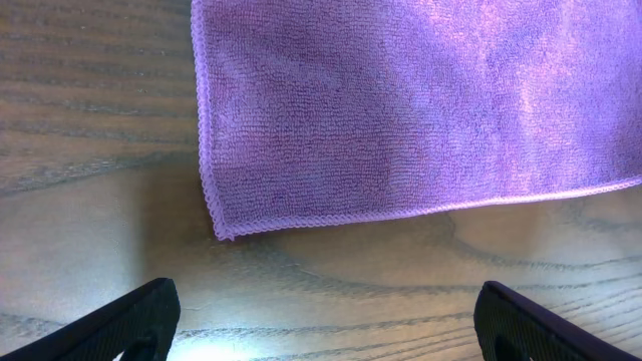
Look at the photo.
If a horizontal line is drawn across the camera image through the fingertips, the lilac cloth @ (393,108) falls above it.
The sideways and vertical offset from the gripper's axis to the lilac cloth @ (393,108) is 3 centimetres right and 4 centimetres up.
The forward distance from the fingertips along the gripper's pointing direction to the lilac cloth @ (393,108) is 8 centimetres.
